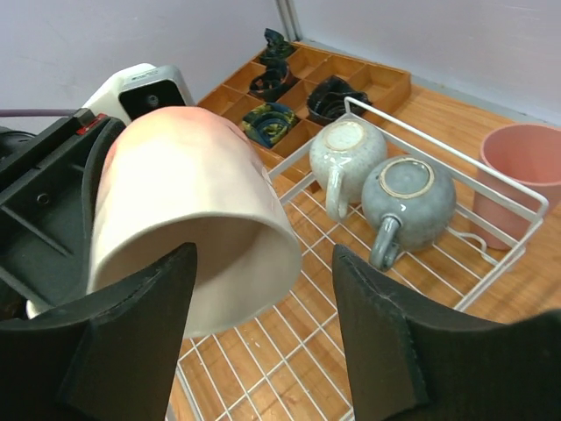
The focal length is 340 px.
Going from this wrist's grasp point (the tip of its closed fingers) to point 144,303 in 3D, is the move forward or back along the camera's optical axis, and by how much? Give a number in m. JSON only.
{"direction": "back", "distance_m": 0.057}

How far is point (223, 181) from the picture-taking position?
13.1 centimetres

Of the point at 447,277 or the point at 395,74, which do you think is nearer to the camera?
the point at 447,277

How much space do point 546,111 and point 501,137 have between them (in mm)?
219

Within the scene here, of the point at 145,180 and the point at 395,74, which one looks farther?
the point at 395,74

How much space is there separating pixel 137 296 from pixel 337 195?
32.8 centimetres

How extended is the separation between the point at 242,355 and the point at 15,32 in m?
0.637

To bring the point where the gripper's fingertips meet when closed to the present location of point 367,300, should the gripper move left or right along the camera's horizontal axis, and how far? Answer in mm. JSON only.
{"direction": "right", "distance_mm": 31}

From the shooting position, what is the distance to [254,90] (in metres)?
0.647

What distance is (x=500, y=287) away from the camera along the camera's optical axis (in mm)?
382

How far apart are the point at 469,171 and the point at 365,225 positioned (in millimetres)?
167

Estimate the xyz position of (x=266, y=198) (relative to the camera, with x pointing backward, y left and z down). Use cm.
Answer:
(-13.9, 0.4, -0.4)

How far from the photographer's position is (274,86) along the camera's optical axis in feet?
2.161

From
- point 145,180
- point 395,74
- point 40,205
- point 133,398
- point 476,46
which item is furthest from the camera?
point 395,74

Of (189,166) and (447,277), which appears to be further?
(447,277)

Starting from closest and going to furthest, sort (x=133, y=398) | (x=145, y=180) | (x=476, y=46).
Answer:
1. (x=133, y=398)
2. (x=145, y=180)
3. (x=476, y=46)

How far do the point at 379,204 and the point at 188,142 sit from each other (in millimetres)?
251

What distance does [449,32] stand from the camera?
534mm

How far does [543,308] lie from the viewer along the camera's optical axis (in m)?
0.357

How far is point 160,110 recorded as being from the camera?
17.0 cm

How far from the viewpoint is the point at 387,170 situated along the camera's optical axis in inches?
14.15

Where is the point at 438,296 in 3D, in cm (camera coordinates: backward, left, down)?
(-39.6, -18.8, 10.4)

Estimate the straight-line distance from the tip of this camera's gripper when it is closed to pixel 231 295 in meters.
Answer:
0.036

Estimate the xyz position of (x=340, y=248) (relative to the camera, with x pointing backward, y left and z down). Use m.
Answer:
(-0.139, -0.026, 0.016)

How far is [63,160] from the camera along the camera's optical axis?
186mm

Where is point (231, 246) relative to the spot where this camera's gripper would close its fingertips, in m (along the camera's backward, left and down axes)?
(-0.030, 0.018, 0.000)

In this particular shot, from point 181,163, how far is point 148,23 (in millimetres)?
682
